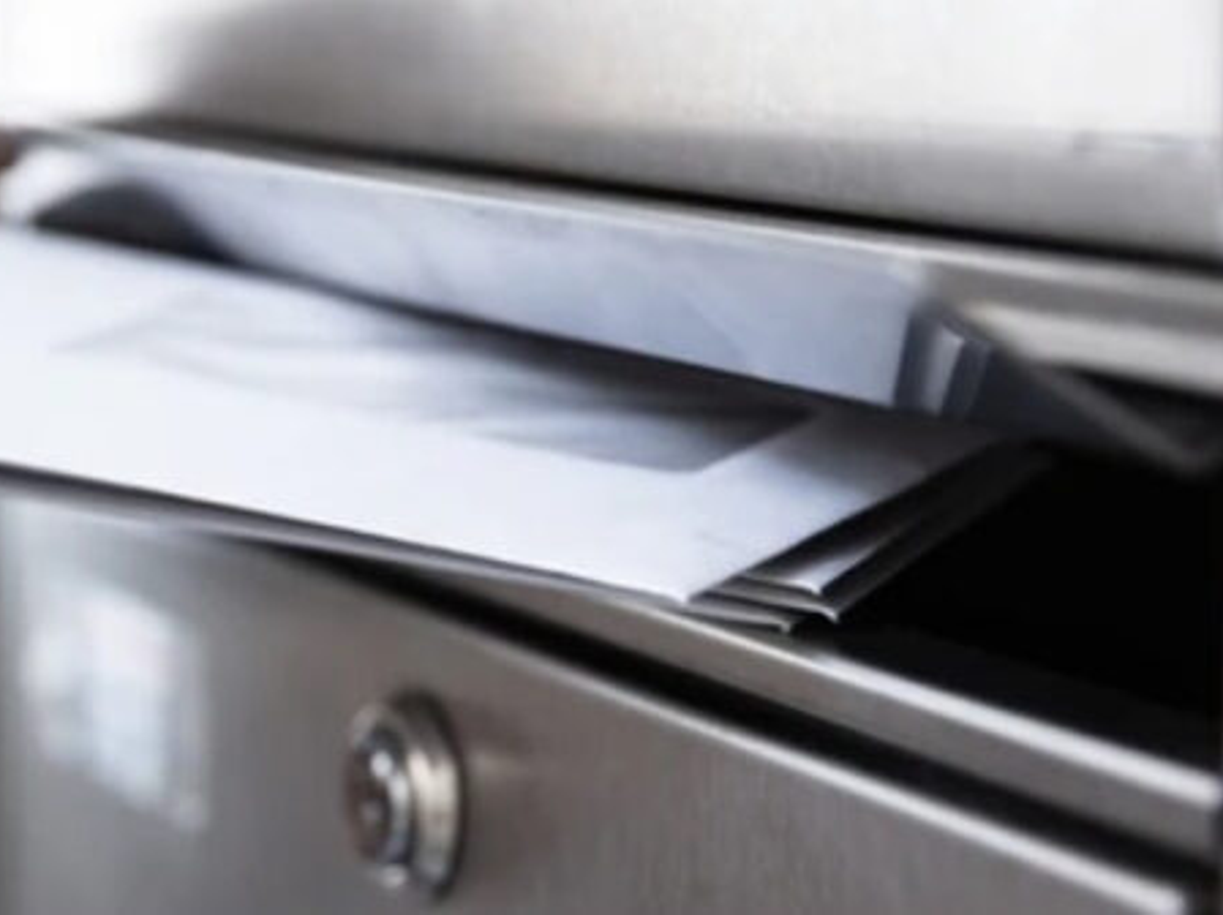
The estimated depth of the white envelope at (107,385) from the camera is 0.492 m.
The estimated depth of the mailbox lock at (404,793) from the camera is 0.504 m.
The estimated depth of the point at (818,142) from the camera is 0.431 m.
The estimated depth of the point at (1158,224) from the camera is 0.393 m.
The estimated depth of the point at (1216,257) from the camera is 0.389 m.
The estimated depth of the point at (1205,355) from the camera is 0.392 m.
